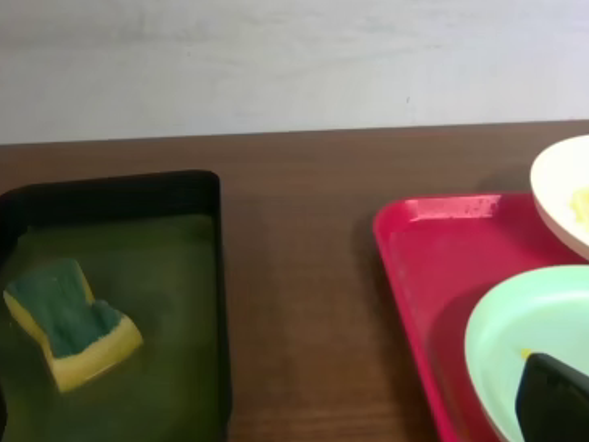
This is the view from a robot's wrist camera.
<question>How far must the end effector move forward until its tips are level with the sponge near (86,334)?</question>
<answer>17.3 cm</answer>
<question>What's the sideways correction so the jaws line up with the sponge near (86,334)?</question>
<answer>10.5 cm to the left</answer>
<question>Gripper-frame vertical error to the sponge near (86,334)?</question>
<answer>13.6 cm down</answer>
